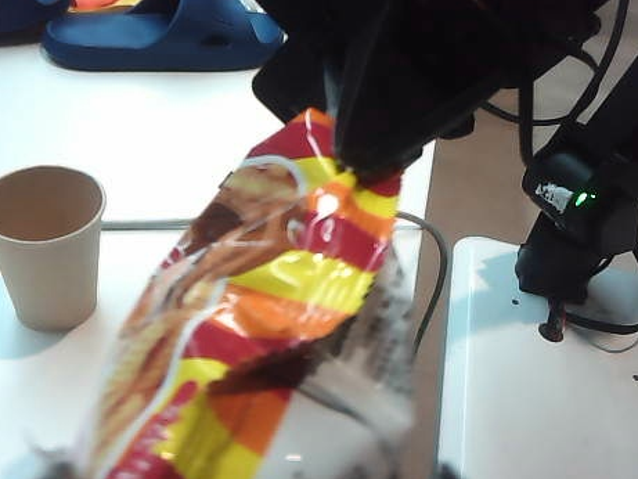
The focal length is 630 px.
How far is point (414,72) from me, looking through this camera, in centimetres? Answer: around 19.4 cm
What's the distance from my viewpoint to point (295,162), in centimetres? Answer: around 15.0 cm
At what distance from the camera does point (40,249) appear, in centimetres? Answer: around 36.4 cm
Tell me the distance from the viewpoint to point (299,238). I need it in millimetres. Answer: around 132 mm
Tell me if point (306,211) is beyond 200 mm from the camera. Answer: no
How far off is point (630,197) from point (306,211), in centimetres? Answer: around 39.5 cm
